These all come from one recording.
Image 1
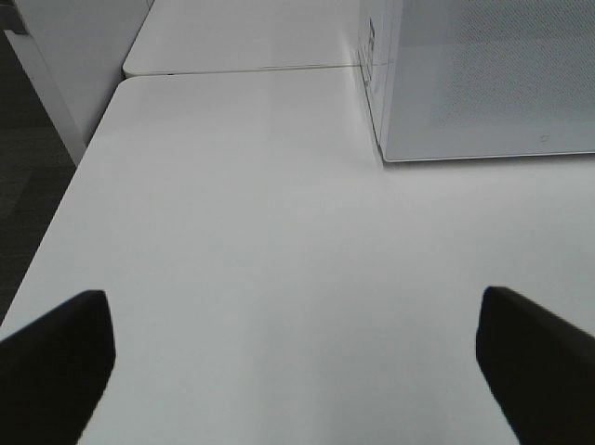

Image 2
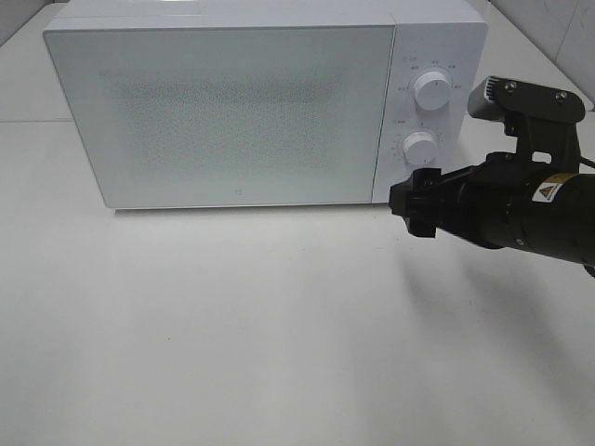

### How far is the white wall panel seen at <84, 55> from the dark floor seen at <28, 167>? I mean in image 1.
127 cm.

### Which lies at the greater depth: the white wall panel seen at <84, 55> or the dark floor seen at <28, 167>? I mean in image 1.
The dark floor.

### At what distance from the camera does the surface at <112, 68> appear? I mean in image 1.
70 cm.

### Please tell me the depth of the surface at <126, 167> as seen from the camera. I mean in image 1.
56 cm.

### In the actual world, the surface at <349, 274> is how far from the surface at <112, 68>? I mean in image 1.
50 cm.

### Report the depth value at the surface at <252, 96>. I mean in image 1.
66 cm.

